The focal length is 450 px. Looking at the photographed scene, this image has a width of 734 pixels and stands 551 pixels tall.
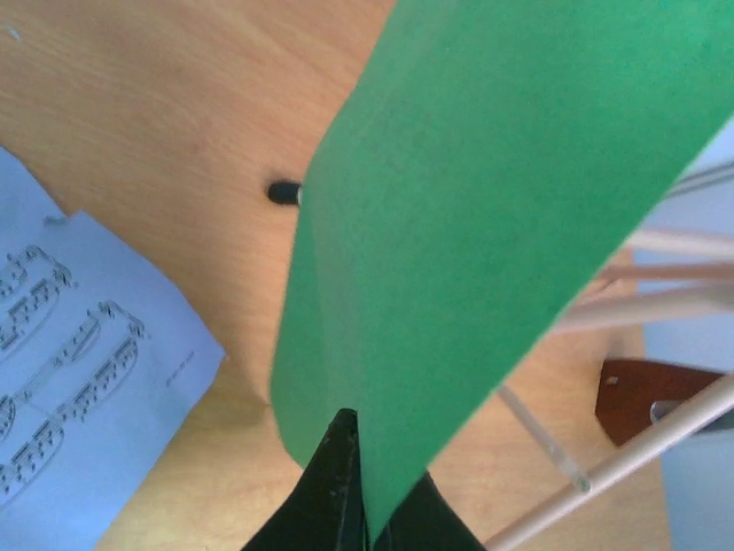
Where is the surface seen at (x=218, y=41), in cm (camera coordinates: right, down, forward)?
(-11.1, -17.6, 34.1)

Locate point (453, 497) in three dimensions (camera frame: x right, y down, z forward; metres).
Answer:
(0.080, 0.200, 0.396)

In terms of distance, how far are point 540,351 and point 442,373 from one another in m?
0.52

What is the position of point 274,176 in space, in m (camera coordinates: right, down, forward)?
(-0.069, -0.074, 0.347)

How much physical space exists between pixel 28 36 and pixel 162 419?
23.3 centimetres

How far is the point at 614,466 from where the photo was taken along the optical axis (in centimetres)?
27.9

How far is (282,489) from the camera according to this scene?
29.6 centimetres

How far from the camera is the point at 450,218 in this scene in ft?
0.30

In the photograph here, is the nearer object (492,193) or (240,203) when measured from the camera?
(492,193)

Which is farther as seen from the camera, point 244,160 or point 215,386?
point 244,160

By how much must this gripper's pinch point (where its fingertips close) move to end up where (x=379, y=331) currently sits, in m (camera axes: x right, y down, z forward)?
(0.003, -0.021, 0.003)

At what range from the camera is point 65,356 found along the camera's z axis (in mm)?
230

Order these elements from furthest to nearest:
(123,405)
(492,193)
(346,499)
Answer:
1. (123,405)
2. (492,193)
3. (346,499)

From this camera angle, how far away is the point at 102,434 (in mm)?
229

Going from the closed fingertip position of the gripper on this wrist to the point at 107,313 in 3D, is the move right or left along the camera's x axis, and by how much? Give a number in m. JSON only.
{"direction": "left", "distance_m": 0.142}

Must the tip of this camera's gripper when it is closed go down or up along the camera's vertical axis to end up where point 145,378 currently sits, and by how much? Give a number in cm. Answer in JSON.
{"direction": "down", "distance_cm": 2.5}

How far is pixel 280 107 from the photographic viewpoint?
366mm

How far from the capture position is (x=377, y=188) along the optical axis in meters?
0.13

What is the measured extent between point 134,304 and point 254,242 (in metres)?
0.10

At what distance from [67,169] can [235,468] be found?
0.20 meters

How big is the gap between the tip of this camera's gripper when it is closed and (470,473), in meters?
0.37

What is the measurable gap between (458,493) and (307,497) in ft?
1.29

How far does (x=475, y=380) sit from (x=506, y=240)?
0.95 inches

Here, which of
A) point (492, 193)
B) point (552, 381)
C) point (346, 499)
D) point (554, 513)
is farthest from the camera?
point (552, 381)

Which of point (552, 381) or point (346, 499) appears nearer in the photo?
point (346, 499)

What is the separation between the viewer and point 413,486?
6.0 cm

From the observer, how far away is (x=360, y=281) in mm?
114
